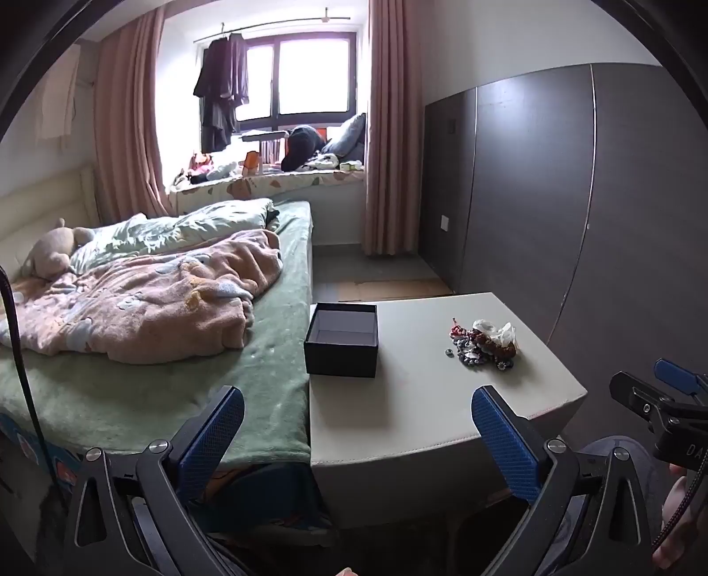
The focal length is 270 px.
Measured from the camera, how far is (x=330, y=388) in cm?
37.2

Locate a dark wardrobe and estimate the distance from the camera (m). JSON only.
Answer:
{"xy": [553, 200], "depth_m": 0.685}

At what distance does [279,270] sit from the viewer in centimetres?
69.0

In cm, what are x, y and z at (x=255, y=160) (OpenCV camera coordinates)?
(-73.8, -108.4, 168.7)

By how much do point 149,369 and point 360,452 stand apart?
15.07 inches

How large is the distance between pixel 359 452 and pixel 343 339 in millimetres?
212

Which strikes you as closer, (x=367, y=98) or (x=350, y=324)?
(x=350, y=324)

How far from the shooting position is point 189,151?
1.948 metres

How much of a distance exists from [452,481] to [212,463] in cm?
40.7

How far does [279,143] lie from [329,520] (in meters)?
2.757

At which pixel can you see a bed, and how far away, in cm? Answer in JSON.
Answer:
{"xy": [162, 395], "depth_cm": 33.2}

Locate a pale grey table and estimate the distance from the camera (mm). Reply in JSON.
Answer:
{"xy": [421, 412], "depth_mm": 333}

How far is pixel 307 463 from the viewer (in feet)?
0.927

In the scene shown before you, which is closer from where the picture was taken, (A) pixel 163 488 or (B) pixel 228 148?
(A) pixel 163 488

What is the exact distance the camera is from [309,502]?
306 mm

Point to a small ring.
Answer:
(448, 352)

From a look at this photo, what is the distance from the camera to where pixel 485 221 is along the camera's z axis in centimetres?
113.1

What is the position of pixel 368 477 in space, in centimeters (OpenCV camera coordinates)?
(1.6, 21.2, 29.4)

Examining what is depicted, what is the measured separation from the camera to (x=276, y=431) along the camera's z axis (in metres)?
0.303

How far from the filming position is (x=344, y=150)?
1.835 meters

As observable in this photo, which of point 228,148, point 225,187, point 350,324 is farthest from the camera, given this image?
point 228,148
